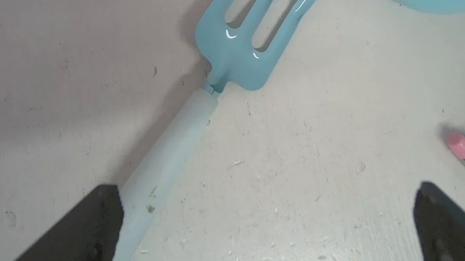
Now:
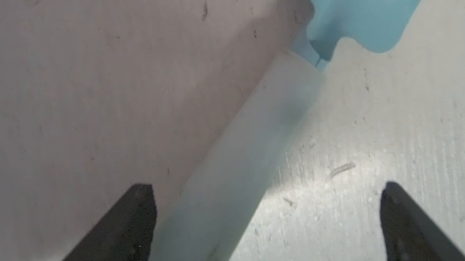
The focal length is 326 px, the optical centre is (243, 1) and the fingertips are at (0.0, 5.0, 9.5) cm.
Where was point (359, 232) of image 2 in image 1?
[248, 205]
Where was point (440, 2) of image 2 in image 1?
[290, 64]
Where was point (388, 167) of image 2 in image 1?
[265, 163]
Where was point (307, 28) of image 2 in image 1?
[207, 77]
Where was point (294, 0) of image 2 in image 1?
[205, 64]
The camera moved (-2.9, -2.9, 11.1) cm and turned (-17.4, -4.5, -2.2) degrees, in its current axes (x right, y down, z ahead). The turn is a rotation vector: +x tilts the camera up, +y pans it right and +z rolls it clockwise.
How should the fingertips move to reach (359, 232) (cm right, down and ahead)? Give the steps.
Same point in image 1: (248, 205)
Lens distortion: small
Without the rotation = (248, 205) rotated by (17.4, 4.5, 2.2) degrees = (267, 87)
Parallax in y = 87 - 232 = -145 px
Pixels from centre = 87 - 1 = 86 px
Depth = (focal length · move down - pixels from centre · move ahead) / parallax = (326 · (-2.9) - 86 · 11.1) / (-145) = (-945.4 - 954.6) / (-145) = -1900 / (-145) = 13.1 cm
Right of the camera ≈ 4.6 cm
Down from the camera ≈ 8.7 cm
Offset = (right, down, depth) - fingertips = (4.6, 8.7, 13.1) - (0.0, 5.0, 9.5) = (4.6, 3.7, 3.6) cm
Is that point where the fingertips would close? no
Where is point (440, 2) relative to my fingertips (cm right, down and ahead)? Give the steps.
Same point in image 1: (290, 64)
Lens distortion: small
Without the rotation = (290, 64) rotated by (17.4, 4.5, 2.2) degrees = (315, -34)
Parallax in x = 315 - 440 = -125 px
Pixels from centre = 315 - 243 = 72 px
Depth = (focal length · move right - pixels from centre · move ahead) / parallax = (326 · (-2.9) - 72 · 11.1) / (-125) = (-945.4 - 799.2) / (-125) = -1744.6 / (-125) = 14.0 cm
Right of the camera = (x - centre x) · depth / focal length = (440 - 243) · 14.0 / 326 = 8.5 cm
Down from the camera = (y - centre y) · depth / focal length = (2 - 1) · 14.0 / 326 = 0.0 cm
Offset = (right, down, depth) - fingertips = (8.5, 0.0, 14.0) - (0.0, 5.0, 9.5) = (8.5, -5.0, 4.5) cm
Is that point where the fingertips would close? no
